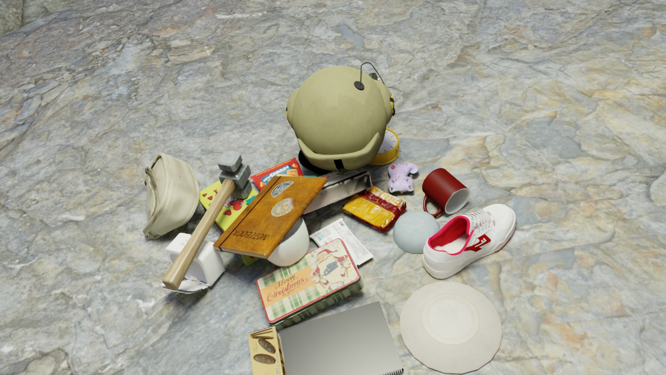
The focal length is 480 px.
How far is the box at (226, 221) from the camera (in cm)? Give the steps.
Endpoints: (207, 187), (257, 260)
Actual span ≈ 20.9 cm
Span in the image = √((257 − 207)² + (260 − 187)²) = 88 px
Depth = focal length × actual span / span in the image = 480 × 20.9 / 88 = 114.0 cm
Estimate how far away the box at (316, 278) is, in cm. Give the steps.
Endpoints: (263, 307), (353, 260)
Actual span ≈ 20.8 cm
Span in the image = √((353 − 263)² + (307 − 260)²) = 102 px
Depth = focal length × actual span / span in the image = 480 × 20.8 / 102 = 97.9 cm
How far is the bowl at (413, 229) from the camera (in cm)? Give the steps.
Endpoints: (427, 212), (400, 248)
Actual span ≈ 9.9 cm
Span in the image = √((427 − 400)² + (248 − 212)²) = 45 px
Depth = focal length × actual span / span in the image = 480 × 9.9 / 45 = 105.6 cm
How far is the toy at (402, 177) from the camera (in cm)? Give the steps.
Endpoints: (388, 170), (418, 170)
Actual span ≈ 7.4 cm
Span in the image = 418 − 388 = 30 px
Depth = focal length × actual span / span in the image = 480 × 7.4 / 30 = 118.4 cm
